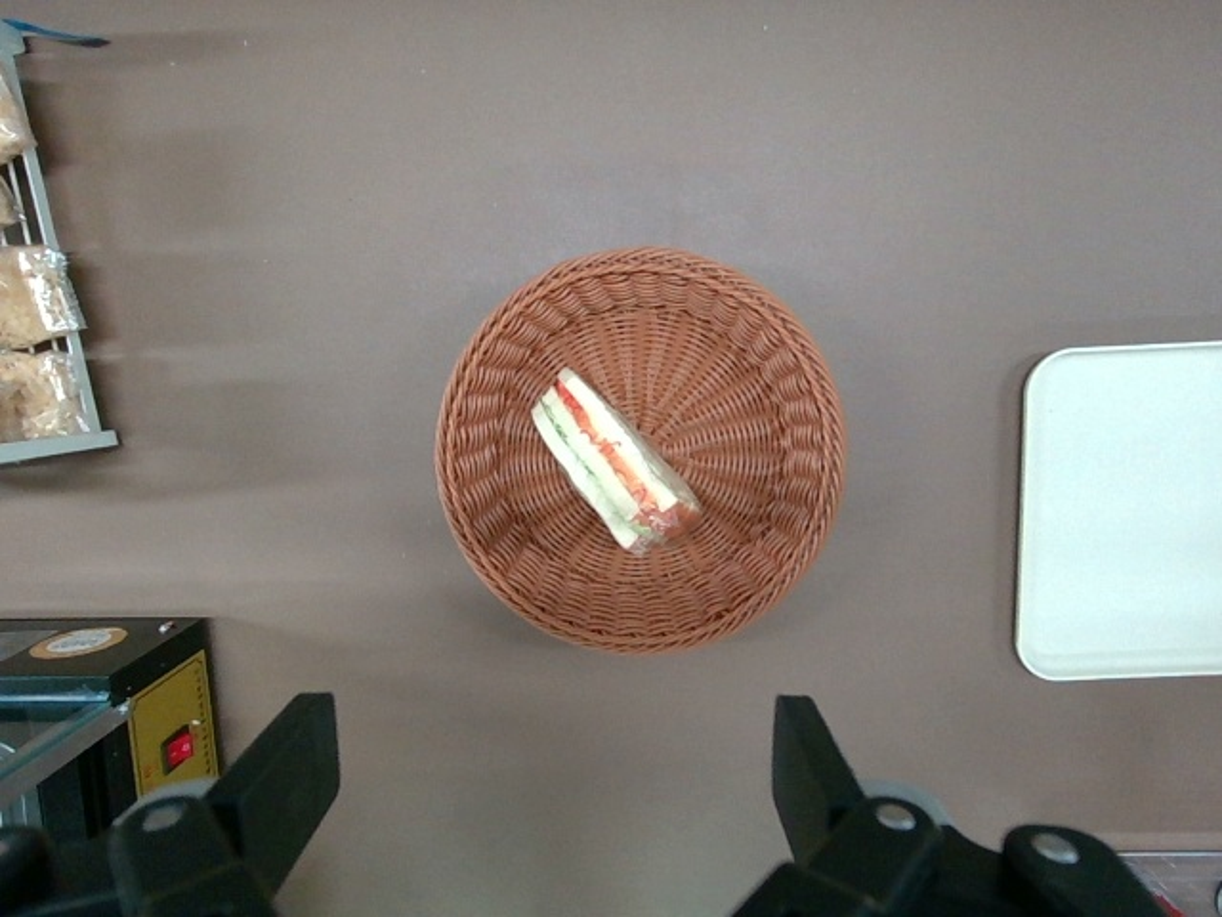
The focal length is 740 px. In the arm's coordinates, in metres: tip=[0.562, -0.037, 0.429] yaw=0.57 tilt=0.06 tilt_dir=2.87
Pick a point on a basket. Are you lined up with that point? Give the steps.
Basket: at (764, 537)
Where the gripper would land: (615, 492)
Error right in the image ≈ 0.110 m
Error up in the image ≈ -0.049 m
Image right, in the arm's axes = (cos(yaw), sin(yaw)) = (cos(0.57), sin(0.57)) = (0.842, 0.540)
Image up, in the arm's axes = (-sin(yaw), cos(yaw)) = (-0.540, 0.842)
Move = error right × image right + error up × image up = 0.110 × (0.842, 0.540) + (-0.049) × (-0.540, 0.842) = (0.119, 0.018) m
New position = tip + move = (0.562, -0.037) + (0.119, 0.018) = (0.681, -0.019) m
Length of the move = √(0.119² + 0.018²) = 0.120 m
Lined up (within 0.02 m)? 0.120 ≥ 0.02, so no
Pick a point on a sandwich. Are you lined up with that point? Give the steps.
Sandwich: at (611, 461)
Where the gripper would land: (615, 492)
Error right in the image ≈ -0.003 m
Error up in the image ≈ 0.018 m
Image right, in the arm's axes = (cos(yaw), sin(yaw)) = (cos(0.57), sin(0.57)) = (0.842, 0.540)
Image up, in the arm's axes = (-sin(yaw), cos(yaw)) = (-0.540, 0.842)
Move = error right × image right + error up × image up = -0.003 × (0.842, 0.540) + 0.018 × (-0.540, 0.842) = (-0.012, 0.014) m
New position = tip + move = (0.562, -0.037) + (-0.012, 0.014) = (0.550, -0.023) m
Length of the move = √((-0.012)² + 0.014²) = 0.018 m
Lined up (within 0.02 m)? 0.018 < 0.02, so yes
